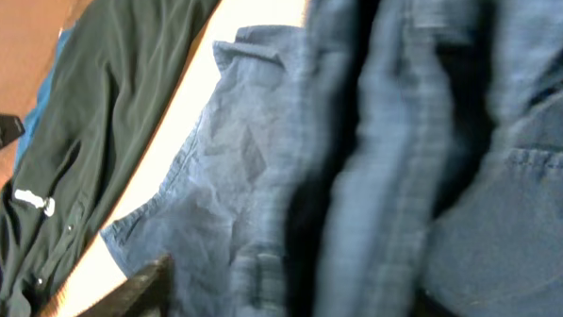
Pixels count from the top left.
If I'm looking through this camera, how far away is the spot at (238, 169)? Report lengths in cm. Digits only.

27.8

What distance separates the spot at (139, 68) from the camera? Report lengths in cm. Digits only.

40.0

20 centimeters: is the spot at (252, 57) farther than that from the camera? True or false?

true

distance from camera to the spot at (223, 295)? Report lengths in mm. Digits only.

242

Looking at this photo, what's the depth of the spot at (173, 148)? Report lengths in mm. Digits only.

339

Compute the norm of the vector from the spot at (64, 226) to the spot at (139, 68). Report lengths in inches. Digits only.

9.2

